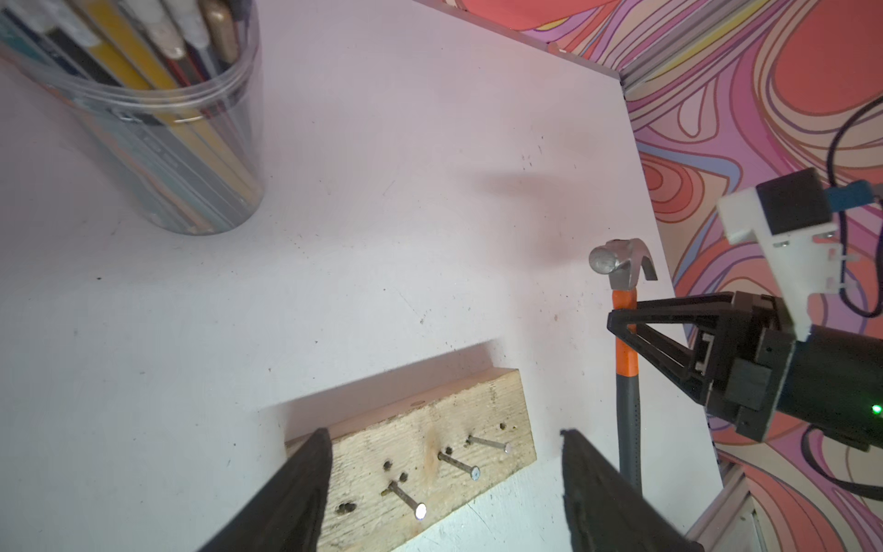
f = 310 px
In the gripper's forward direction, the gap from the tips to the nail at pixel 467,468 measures 6.9 cm.
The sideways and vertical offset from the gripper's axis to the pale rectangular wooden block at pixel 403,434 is 3.0 cm to the left and 11.7 cm down.
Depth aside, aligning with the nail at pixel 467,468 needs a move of 1.7 cm to the right and 12.0 cm down.
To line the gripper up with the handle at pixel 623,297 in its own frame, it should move 15.7 cm to the right and 5.2 cm down.
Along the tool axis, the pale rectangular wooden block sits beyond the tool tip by 9.2 cm.
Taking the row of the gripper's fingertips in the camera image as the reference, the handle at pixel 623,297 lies above it.
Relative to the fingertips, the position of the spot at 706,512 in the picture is lower.
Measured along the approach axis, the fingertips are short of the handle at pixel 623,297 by 16.7 cm.
